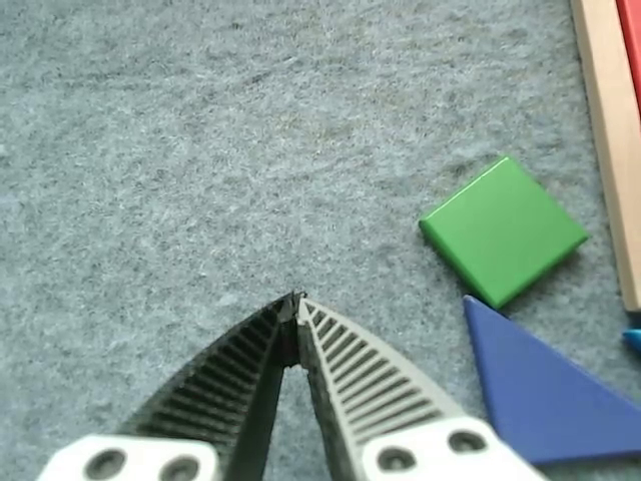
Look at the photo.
camera-to-green square at (501, 230) distance: 13 centimetres
distance the spot at pixel (594, 29) to the spot at pixel (36, 398): 23 centimetres
camera depth of the spot at pixel (153, 74): 18 centimetres
distance from camera to the spot at pixel (269, 106): 17 centimetres
lens-to-spot at pixel (245, 259) distance: 16 centimetres
sensor-to-spot at pixel (36, 398) distance: 16 centimetres
nearer the camera, the spot at pixel (186, 57) or the spot at pixel (594, 29): the spot at pixel (594, 29)
true distance the green square at (501, 230) to the spot at pixel (57, 372): 16 centimetres
